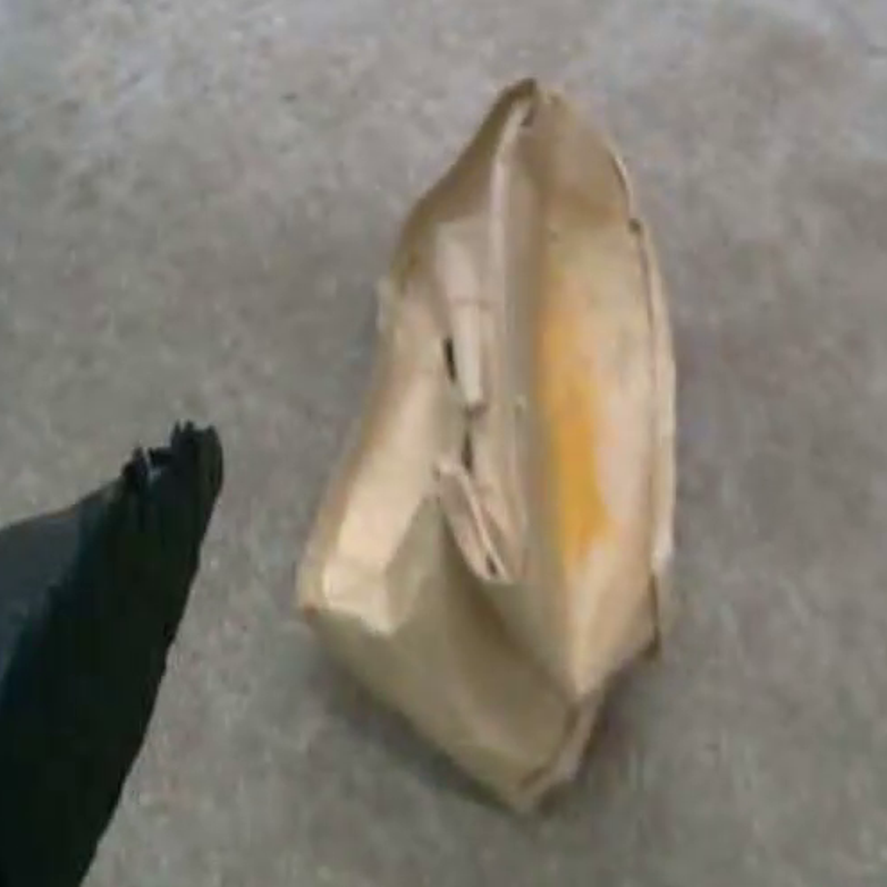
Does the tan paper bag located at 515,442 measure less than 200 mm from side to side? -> yes
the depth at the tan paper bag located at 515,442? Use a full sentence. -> In camera coordinates, the tan paper bag located at 515,442 has a depth of 230 mm.
